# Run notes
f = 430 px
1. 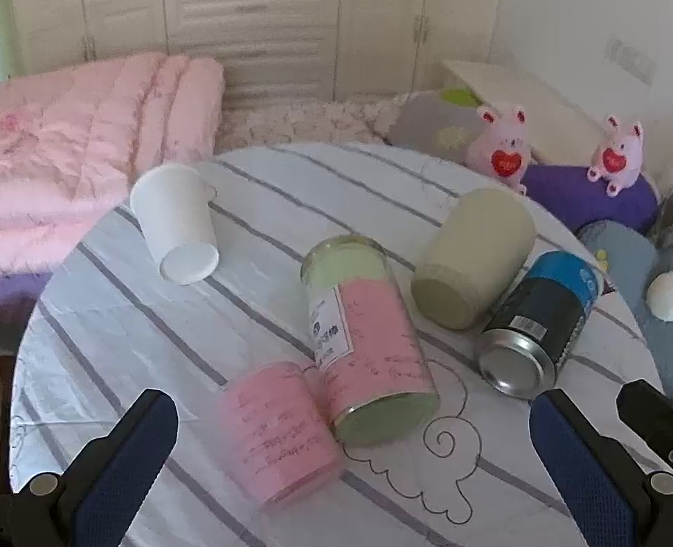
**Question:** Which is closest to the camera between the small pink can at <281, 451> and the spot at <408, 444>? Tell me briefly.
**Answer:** The small pink can at <281, 451>.

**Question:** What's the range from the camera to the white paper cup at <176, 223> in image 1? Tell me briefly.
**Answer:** I'd say 0.319 m.

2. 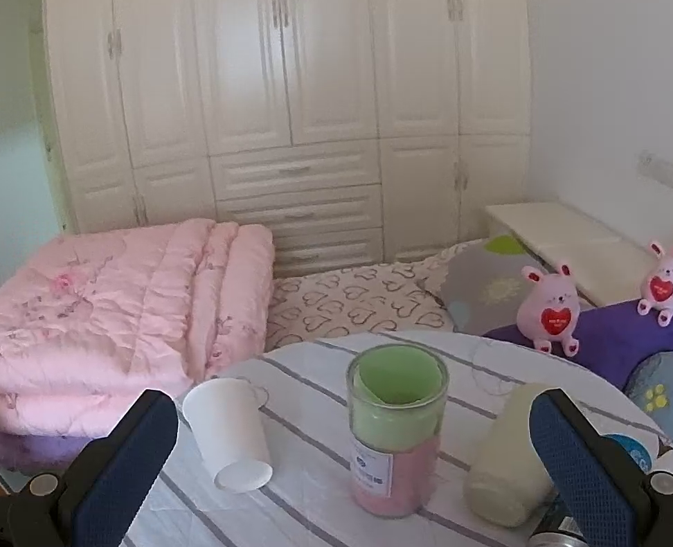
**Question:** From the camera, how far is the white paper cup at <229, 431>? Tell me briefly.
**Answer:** Maybe 0.329 m.

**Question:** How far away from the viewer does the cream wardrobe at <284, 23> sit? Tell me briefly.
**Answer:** Roughly 1.650 m from the viewpoint.

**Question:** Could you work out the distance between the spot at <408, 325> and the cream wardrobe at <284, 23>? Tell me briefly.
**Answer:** 1.388 m

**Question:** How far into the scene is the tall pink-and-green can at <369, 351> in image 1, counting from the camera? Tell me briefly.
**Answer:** I'd estimate 0.237 m.

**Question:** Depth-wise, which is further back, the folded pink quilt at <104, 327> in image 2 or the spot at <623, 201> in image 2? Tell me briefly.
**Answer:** The spot at <623, 201> in image 2, it's more distant.

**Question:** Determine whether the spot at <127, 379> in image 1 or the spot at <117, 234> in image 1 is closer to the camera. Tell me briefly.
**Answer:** The spot at <127, 379> in image 1, by the look of it.

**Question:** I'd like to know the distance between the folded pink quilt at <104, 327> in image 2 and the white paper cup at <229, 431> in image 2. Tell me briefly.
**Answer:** They're about 0.738 m apart.

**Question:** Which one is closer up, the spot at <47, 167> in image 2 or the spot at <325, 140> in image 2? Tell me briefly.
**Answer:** It's the spot at <325, 140> in image 2.

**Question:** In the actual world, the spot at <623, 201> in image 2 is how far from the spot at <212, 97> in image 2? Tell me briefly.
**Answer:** About 1.771 m, straight-line.

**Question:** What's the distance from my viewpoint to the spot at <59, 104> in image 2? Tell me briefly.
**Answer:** The depth is 1.679 m.

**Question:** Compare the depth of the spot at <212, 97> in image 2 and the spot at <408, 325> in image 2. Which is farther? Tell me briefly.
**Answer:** the spot at <212, 97> in image 2

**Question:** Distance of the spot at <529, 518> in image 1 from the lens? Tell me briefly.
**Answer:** I'd say 0.218 m.

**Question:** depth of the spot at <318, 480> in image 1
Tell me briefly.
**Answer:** Approximately 0.206 m.

